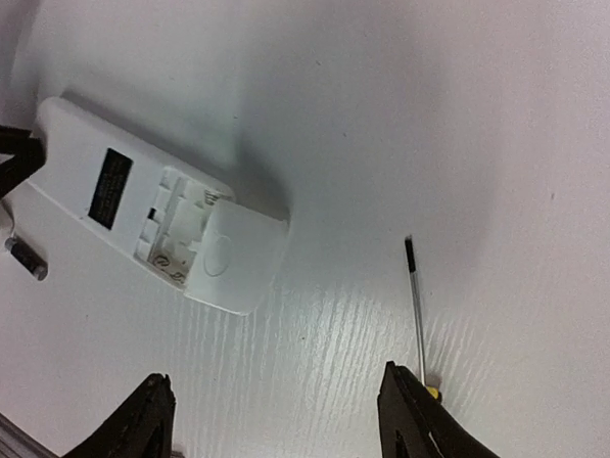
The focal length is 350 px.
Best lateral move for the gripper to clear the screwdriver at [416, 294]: left.
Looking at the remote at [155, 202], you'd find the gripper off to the right in this shot.
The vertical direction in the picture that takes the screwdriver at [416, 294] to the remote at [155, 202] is up.
